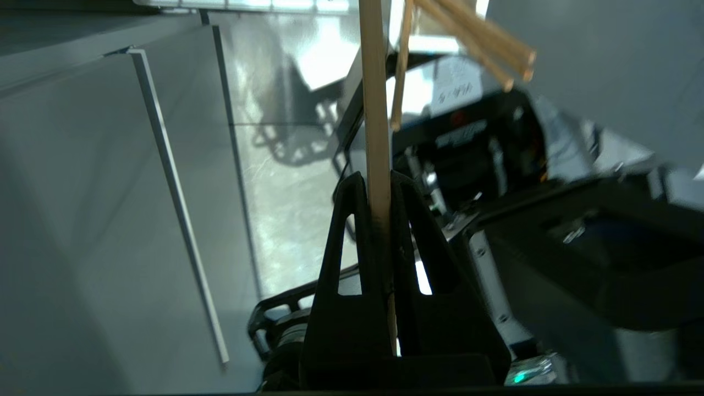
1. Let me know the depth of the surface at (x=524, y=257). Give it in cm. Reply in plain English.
From the lens, the surface at (x=524, y=257) is about 35.0 centimetres away.
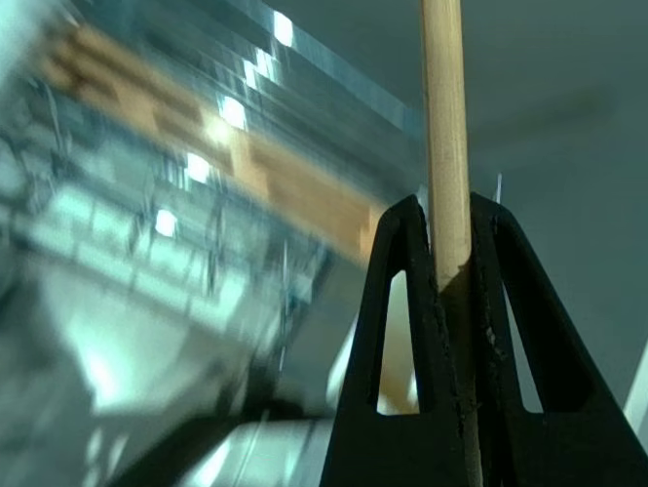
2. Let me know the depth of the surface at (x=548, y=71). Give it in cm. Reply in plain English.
From the lens, the surface at (x=548, y=71) is about 54.3 centimetres away.
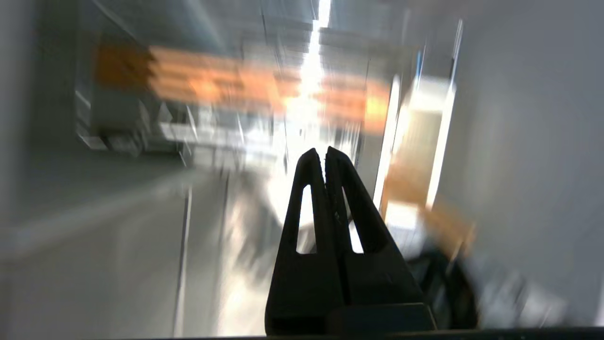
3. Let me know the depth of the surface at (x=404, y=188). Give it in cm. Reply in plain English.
From the lens, the surface at (x=404, y=188) is about 41.3 centimetres away.
